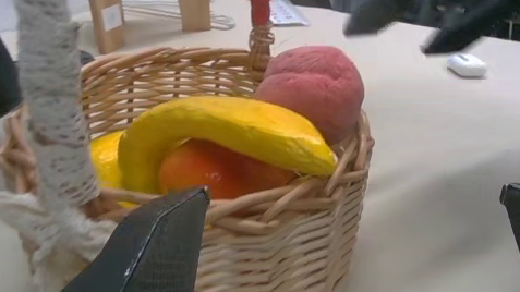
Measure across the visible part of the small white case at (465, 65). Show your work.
Real span ≈ 5.3 cm
Edges: (446, 64), (486, 67)
Span in the image = √((486 - 446)² + (67 - 64)²) = 40 px
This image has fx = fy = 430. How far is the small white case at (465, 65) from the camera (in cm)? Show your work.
Distance from the camera = focal length · real span / span in the image = 430 · 5.3 / 40 = 57.0 cm
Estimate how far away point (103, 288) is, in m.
0.060
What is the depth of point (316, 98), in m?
0.221
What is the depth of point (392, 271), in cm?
27.8
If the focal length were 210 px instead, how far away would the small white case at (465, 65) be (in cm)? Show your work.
Distance from the camera = focal length · real span / span in the image = 210 · 5.3 / 40 = 27.8 cm
